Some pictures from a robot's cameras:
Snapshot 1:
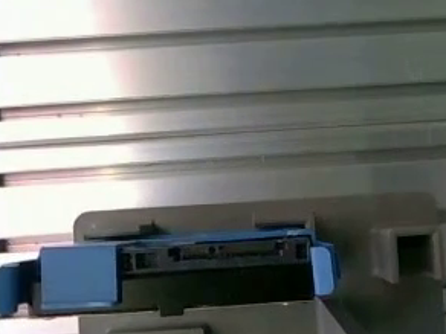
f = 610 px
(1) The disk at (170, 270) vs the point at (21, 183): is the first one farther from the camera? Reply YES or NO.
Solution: NO
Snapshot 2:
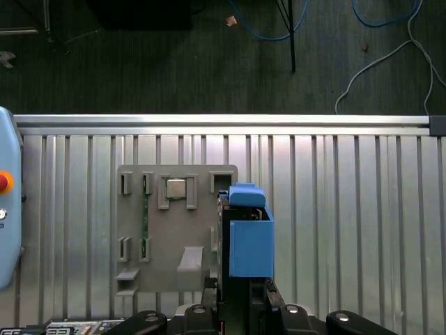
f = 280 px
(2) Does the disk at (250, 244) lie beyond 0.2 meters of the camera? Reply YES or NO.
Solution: NO
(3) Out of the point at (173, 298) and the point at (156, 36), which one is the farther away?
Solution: The point at (156, 36).
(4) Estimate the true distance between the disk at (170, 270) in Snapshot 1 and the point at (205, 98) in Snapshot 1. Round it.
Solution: Close to 0.18 meters.
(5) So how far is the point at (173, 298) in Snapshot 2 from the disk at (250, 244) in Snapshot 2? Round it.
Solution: Approximately 0.41 meters.
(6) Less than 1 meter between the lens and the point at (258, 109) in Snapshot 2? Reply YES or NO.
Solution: NO
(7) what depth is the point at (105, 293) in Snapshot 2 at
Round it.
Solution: 0.47 meters.
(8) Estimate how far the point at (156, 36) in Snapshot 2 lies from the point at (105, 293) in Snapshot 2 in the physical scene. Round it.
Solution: That's roughly 1.21 meters.
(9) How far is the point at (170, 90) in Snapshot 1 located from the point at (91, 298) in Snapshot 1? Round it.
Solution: Looks like 0.19 meters.
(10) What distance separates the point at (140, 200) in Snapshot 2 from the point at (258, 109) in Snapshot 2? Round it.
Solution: approx 0.97 meters
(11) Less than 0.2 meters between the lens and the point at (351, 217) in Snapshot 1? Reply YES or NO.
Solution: NO
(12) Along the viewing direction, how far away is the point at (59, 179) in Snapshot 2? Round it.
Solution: 0.47 meters, roughly.
